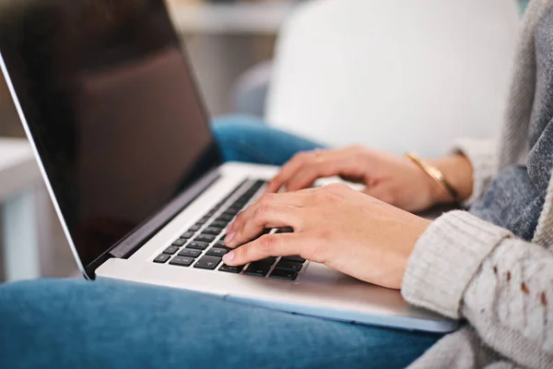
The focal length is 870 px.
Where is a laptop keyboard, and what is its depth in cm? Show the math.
Pixel: (214, 246)
Edges: (179, 237), (304, 259)
Apparent span = sqrt((304 - 179)^2 + (259 - 237)^2) = 127 px
Actual span ≈ 9.2 cm
Depth = focal length * actual span / apparent span = 870 * 9.2 / 127 = 63.0 cm
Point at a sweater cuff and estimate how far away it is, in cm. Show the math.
Pixel: (448, 261)
Edges: (416, 304), (479, 219)
Apparent span = sqrt((479 - 416)^2 + (304 - 219)^2) = 106 px
Actual span ≈ 6.6 cm
Depth = focal length * actual span / apparent span = 870 * 6.6 / 106 = 54.2 cm
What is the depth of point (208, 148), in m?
0.85
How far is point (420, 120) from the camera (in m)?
0.97
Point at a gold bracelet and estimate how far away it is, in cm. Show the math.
Pixel: (435, 176)
Edges: (407, 152), (459, 201)
Apparent span = sqrt((459 - 407)^2 + (201 - 152)^2) = 71 px
Actual span ≈ 6.2 cm
Depth = focal length * actual span / apparent span = 870 * 6.2 / 71 = 76.0 cm
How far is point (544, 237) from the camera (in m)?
0.57
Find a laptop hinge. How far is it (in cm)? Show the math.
Pixel: (156, 221)
Edges: (88, 274), (218, 172)
Apparent span = sqrt((218 - 88)^2 + (274 - 172)^2) = 165 px
Actual span ≈ 13.0 cm
Depth = focal length * actual span / apparent span = 870 * 13.0 / 165 = 68.5 cm
